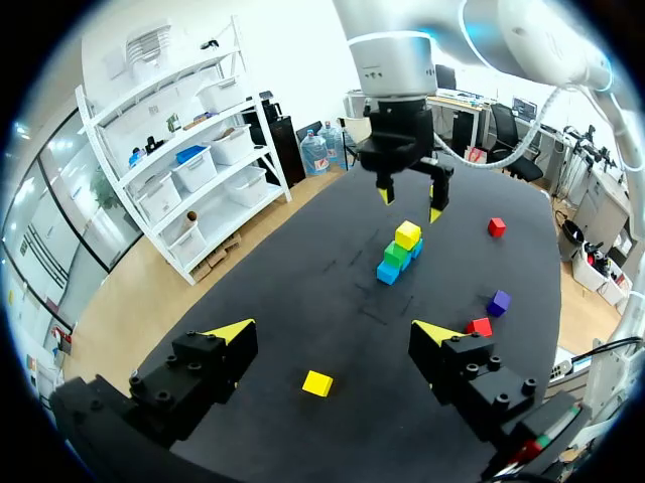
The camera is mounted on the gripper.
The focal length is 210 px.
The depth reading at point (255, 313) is 35.8 cm.
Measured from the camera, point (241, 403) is 24.4 cm away.
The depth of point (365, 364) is 27.4 cm.
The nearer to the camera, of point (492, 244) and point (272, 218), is point (492, 244).
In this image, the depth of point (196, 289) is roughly 134.9 cm.
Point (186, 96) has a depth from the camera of 107.5 cm.
